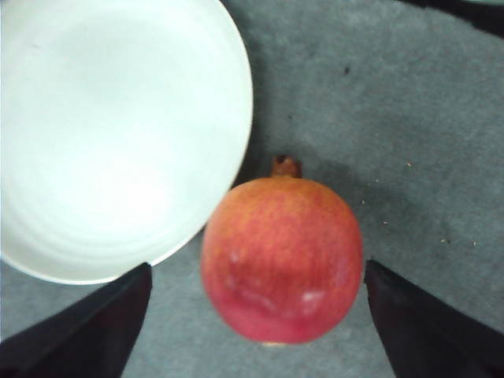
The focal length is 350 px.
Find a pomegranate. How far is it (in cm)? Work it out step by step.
Location: (282, 253)
Edges: (229, 324), (335, 194)
Apparent size = √((335 − 229)² + (324 − 194)²) = 168 px
Real size ≈ 7.2 cm
Depth = focal length × real size / apparent size = 350 × 7.2 / 168 = 15.0 cm
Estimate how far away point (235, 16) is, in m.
0.23
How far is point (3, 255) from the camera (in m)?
0.21
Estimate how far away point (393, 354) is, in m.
0.10
